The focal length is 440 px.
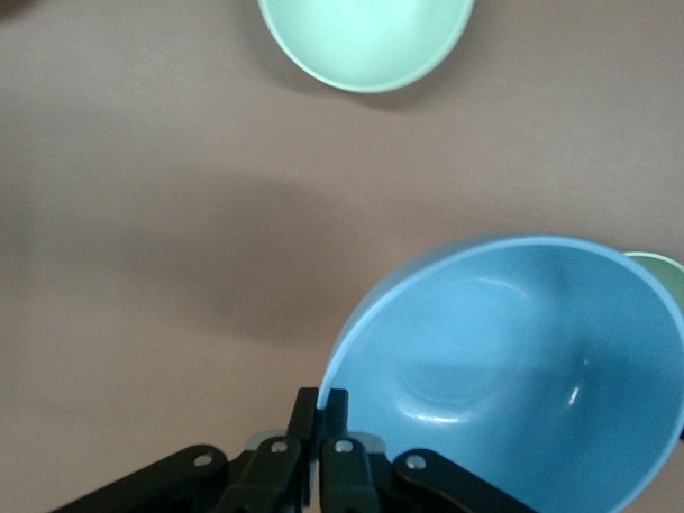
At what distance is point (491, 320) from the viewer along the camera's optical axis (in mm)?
179

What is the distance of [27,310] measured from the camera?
1.253 ft

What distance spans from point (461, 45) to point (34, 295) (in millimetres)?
409

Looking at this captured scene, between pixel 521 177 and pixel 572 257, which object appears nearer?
pixel 572 257

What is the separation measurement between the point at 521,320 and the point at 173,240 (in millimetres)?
289

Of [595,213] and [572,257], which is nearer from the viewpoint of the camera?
[572,257]

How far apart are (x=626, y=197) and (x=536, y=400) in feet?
0.833

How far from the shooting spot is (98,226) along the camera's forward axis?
36.3 cm

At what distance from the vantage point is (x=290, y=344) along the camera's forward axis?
389mm

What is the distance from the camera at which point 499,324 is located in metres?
0.180

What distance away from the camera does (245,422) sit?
409mm

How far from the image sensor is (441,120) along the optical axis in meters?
0.341

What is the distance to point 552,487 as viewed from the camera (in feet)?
0.552

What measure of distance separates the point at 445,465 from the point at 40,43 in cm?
39.6

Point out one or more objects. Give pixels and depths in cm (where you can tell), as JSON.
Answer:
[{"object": "green bowl", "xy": [678, 287]}, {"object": "blue bowl", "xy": [516, 373], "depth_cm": 18.6}]

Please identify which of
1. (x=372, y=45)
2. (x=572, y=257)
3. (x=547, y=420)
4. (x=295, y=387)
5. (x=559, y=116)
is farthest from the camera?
(x=295, y=387)

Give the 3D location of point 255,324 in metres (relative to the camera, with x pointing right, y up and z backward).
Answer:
(-0.076, -0.061, -0.384)

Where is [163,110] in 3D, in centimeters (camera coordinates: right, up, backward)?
(-13.9, 11.3, -34.1)
